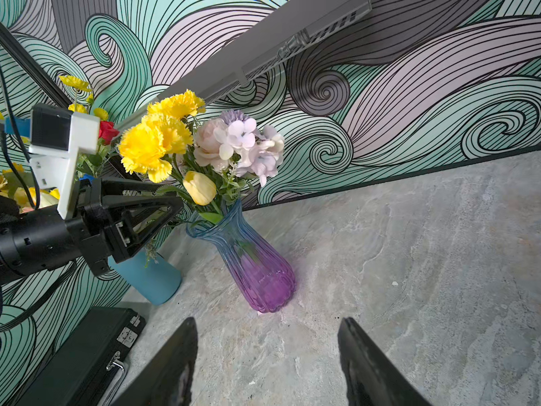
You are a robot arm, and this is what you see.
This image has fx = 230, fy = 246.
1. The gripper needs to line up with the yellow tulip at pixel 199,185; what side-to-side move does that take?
I'd say 3.1 in left.
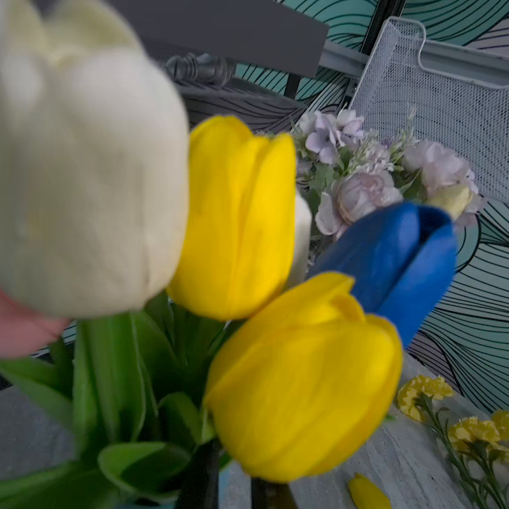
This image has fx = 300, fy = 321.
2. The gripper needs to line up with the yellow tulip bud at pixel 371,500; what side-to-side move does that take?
I'd say 5.9 in right.
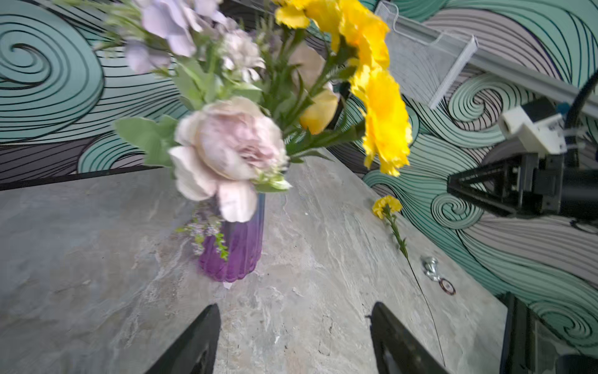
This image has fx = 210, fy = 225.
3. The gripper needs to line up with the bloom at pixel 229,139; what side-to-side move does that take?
I'd say 1.3 in left.
